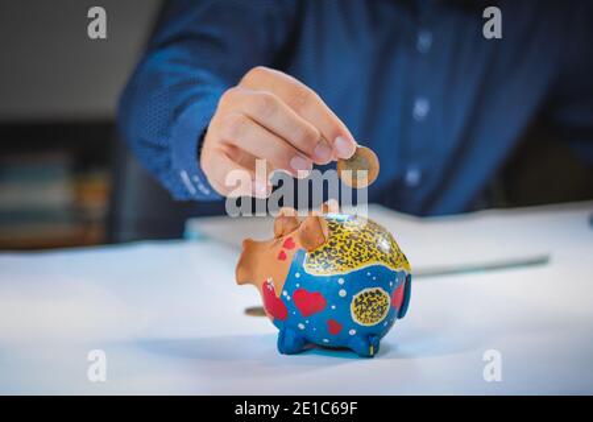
the gold coin seen at <359, 168> distance from lens (m): 0.845
the piggy bank seen at <328, 281> distance from lens (m): 0.815
point <318, 296> distance from lens (m): 0.818
point <214, 253> distance from lens (m): 1.106
point <198, 305> distance from lens (m): 0.956
point <124, 342> distance from lens (m): 0.877
